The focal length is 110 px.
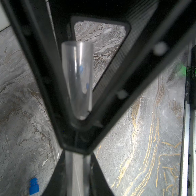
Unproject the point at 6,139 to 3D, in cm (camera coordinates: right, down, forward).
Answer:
(-19.0, 8.1, 21.2)

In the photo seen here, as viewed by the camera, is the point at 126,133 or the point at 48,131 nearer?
the point at 48,131

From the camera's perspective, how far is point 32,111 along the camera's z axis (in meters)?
0.240

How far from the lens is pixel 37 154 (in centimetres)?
21.4

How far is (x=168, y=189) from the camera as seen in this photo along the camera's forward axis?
237 mm

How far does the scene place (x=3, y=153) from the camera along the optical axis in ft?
0.666

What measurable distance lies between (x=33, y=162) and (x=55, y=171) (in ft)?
0.643

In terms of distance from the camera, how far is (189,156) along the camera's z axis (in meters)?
0.266

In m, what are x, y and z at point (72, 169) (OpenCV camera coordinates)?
(-0.019, 0.046, 0.079)

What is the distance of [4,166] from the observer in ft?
0.644

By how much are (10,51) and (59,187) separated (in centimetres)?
37.4

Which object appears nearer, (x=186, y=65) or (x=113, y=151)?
(x=113, y=151)

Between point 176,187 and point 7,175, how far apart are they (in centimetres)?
31.2

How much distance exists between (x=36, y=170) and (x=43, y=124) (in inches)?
3.16

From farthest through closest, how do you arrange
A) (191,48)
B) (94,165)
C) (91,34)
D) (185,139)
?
(191,48)
(91,34)
(185,139)
(94,165)

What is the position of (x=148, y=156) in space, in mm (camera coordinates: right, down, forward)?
(96, 108, 252)

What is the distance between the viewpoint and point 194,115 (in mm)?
303

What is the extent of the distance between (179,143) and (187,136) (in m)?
0.027

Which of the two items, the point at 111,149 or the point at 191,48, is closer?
the point at 111,149

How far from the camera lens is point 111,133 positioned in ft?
0.836

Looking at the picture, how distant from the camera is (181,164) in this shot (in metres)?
0.258

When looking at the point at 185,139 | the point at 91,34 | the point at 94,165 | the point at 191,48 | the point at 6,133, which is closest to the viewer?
the point at 94,165

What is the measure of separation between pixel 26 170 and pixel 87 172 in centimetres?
20.6
